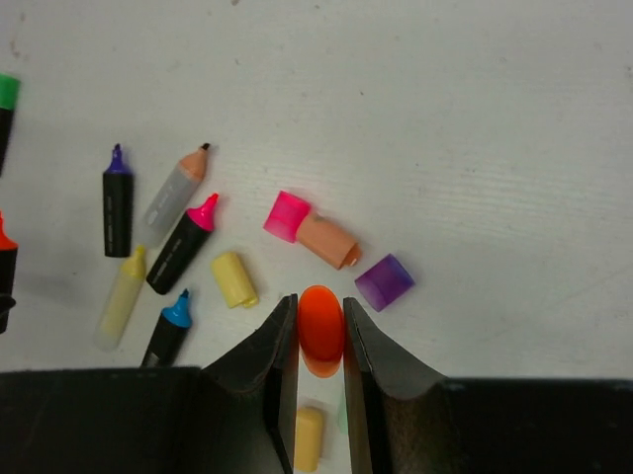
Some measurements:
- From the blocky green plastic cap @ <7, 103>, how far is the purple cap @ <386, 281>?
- 42.0 centimetres
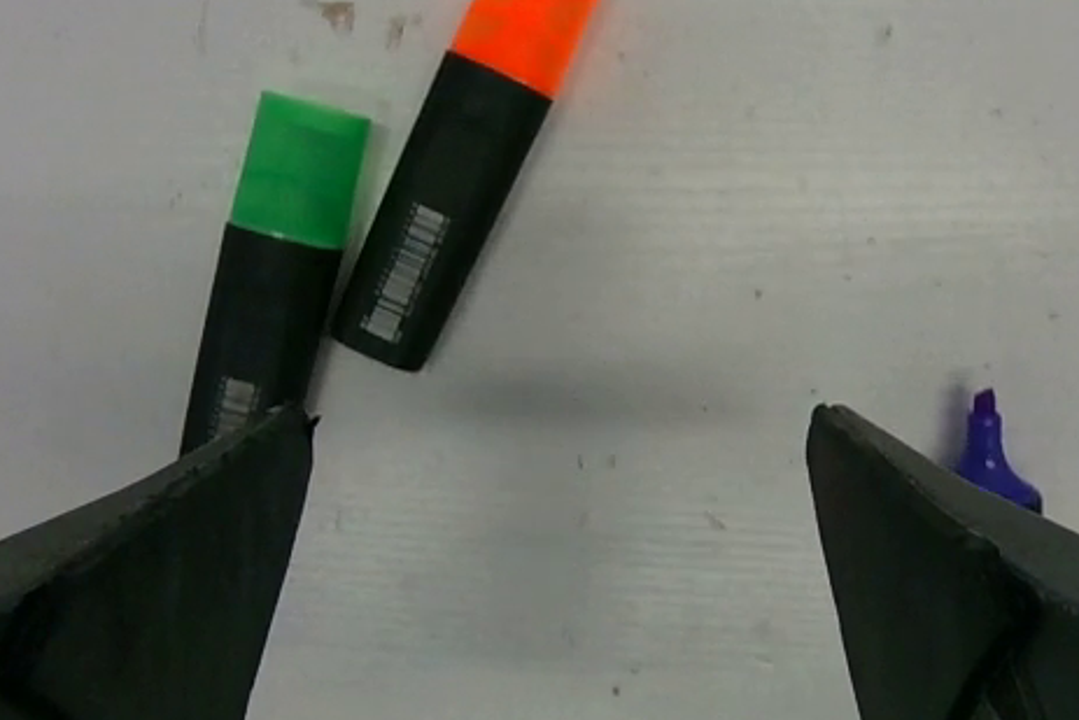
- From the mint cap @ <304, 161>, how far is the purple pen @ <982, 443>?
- 17.3 centimetres
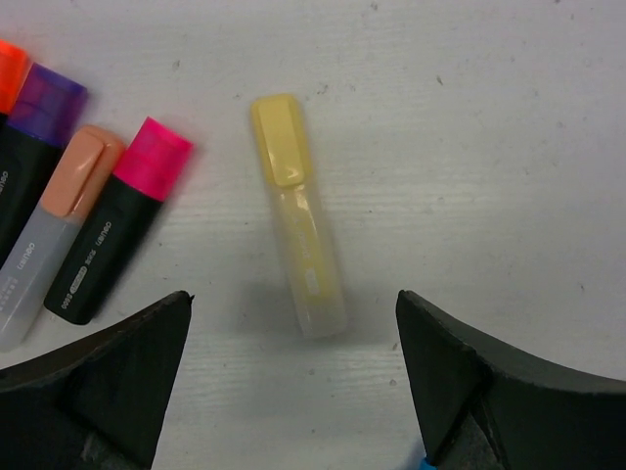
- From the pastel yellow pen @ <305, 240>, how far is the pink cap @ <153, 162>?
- 8.0 centimetres
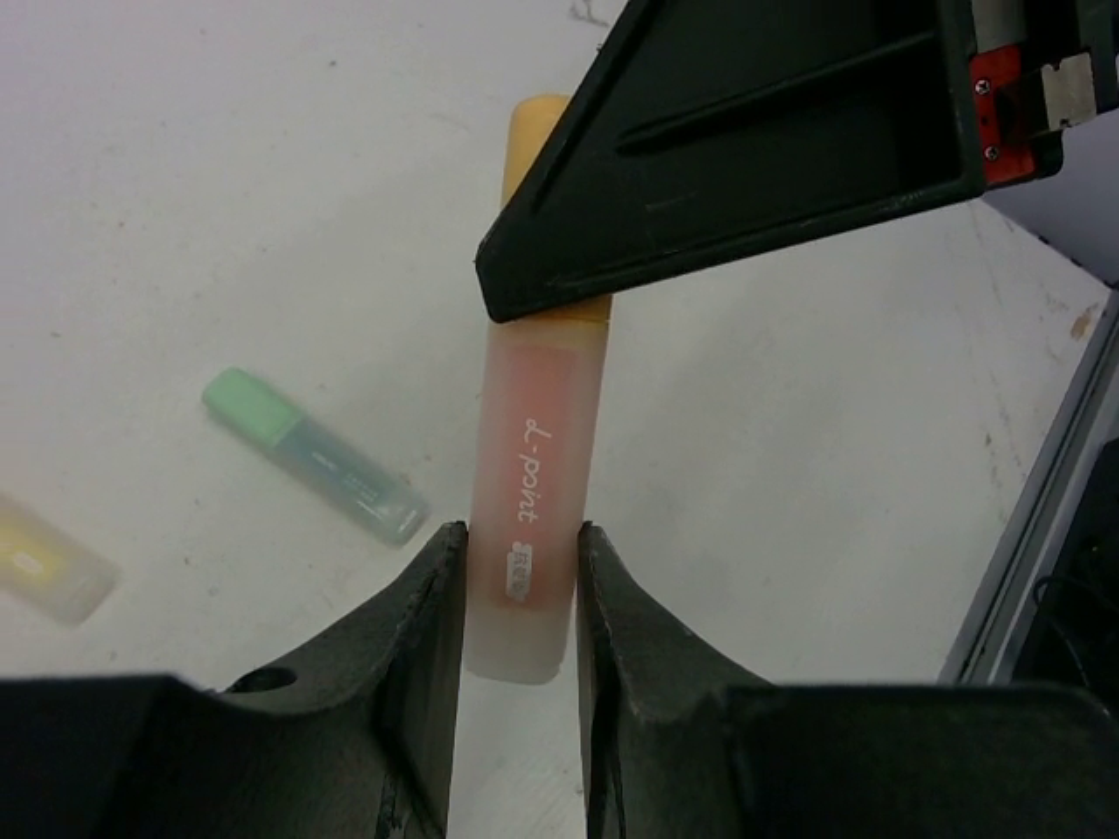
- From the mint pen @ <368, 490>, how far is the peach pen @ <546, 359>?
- 21.2 centimetres
